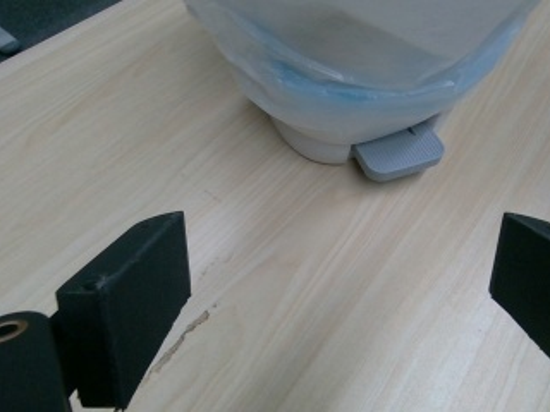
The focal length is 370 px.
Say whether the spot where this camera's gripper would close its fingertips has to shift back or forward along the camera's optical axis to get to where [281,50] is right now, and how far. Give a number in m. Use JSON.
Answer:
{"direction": "forward", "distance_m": 0.113}

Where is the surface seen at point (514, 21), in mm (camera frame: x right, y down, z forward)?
(134, -103, 195)

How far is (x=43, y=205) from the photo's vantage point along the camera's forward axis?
301 millimetres

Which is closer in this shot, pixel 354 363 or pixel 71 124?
pixel 354 363

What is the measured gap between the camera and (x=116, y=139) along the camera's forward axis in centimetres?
33.4

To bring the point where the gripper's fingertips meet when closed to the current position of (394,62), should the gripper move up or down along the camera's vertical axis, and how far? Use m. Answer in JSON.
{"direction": "up", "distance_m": 0.086}

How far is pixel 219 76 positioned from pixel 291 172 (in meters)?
0.138

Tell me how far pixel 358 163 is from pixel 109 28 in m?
0.315

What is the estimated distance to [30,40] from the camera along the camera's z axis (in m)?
1.515

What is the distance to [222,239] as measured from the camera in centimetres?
28.1

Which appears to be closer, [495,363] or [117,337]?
[117,337]

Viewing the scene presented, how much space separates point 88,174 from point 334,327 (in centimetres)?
22.9

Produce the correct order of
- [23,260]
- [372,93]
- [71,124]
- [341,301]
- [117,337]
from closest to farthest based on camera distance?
[117,337] → [372,93] → [341,301] → [23,260] → [71,124]

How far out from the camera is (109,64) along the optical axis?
1.271 ft

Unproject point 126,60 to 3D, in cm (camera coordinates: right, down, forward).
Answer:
(-15.0, -14.8, 38.9)

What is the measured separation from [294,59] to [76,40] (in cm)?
30.0

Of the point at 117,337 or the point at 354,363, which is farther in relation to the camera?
the point at 354,363

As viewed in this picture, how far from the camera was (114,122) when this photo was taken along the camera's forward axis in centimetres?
34.5

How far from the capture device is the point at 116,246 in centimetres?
8.2

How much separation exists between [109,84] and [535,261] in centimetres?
39.2

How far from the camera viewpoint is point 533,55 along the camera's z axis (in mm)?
384

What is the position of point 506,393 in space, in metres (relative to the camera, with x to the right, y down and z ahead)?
(0.144, 0.117, 0.218)

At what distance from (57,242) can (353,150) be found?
0.761ft

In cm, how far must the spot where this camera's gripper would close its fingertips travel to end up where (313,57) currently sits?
14.5

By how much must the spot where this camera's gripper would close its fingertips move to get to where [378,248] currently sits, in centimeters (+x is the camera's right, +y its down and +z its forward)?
(5.8, 2.5, 16.2)

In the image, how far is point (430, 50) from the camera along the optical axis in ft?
0.617

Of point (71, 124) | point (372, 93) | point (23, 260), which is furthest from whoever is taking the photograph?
point (71, 124)
